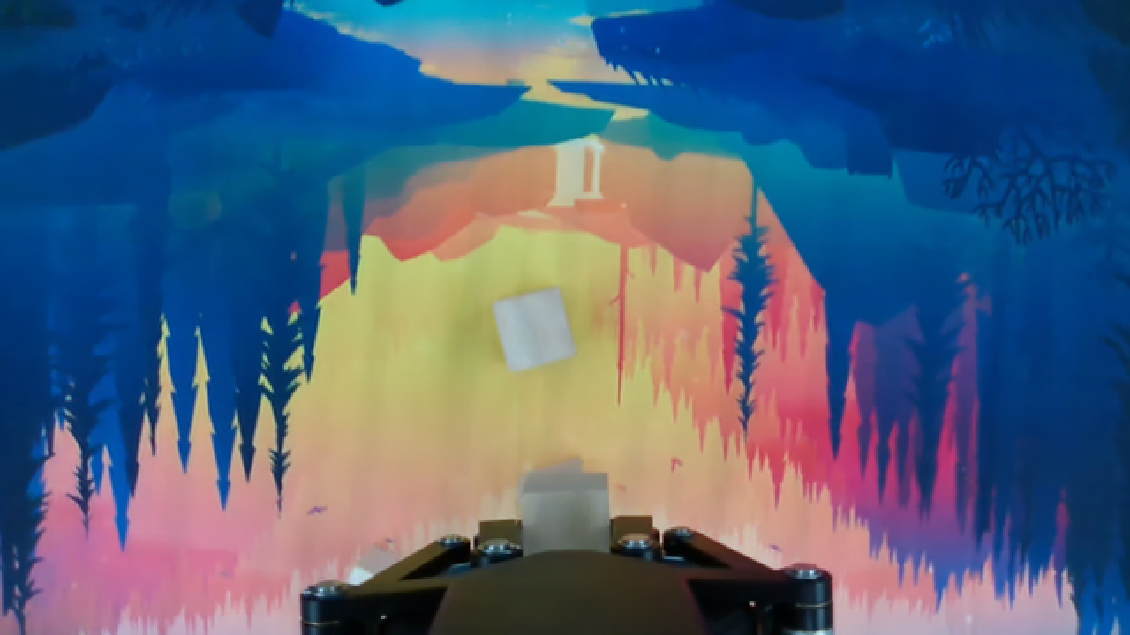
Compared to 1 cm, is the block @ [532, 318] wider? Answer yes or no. yes
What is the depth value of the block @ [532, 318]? about 0.33 m
